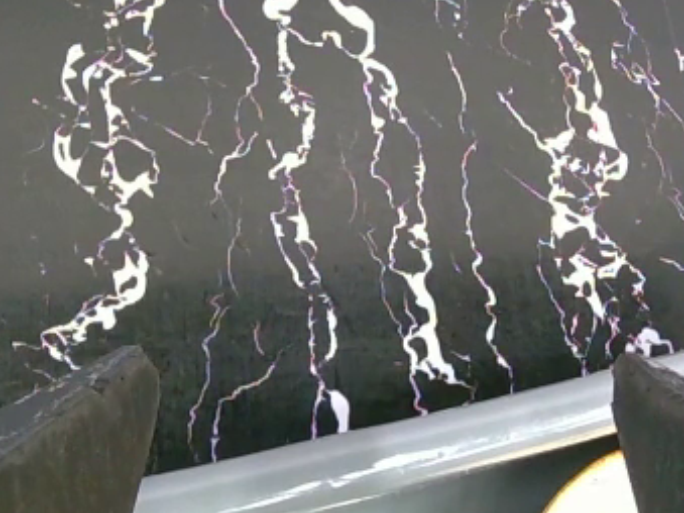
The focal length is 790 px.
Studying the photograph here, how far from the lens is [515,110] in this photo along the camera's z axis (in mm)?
472

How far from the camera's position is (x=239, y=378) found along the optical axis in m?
0.398

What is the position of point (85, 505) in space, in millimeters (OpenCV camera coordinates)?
(-37, 36, 116)

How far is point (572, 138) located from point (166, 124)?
238 millimetres

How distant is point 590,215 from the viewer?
0.458 metres

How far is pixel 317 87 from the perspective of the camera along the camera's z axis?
0.456m

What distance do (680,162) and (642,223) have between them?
0.053m

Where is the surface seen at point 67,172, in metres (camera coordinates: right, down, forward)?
(-0.141, -0.043, 0.418)

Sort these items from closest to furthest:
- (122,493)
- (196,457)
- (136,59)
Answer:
(122,493)
(196,457)
(136,59)

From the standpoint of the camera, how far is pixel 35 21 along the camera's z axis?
441 millimetres

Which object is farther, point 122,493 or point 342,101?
point 342,101

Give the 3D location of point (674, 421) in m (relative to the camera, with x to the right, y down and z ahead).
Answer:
(0.051, 0.025, 0.116)

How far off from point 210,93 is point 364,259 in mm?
126

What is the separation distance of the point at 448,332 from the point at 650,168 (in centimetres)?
17.2

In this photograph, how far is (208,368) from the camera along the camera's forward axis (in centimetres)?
39.8

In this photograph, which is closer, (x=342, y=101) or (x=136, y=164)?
(x=136, y=164)

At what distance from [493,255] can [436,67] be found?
0.121 m

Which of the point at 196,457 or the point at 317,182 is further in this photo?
the point at 317,182

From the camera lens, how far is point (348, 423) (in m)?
0.399

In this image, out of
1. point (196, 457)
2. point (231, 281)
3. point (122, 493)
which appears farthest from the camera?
point (231, 281)

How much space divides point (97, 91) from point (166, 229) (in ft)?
0.284

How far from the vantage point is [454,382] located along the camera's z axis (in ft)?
1.359

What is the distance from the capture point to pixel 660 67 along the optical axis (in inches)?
19.68
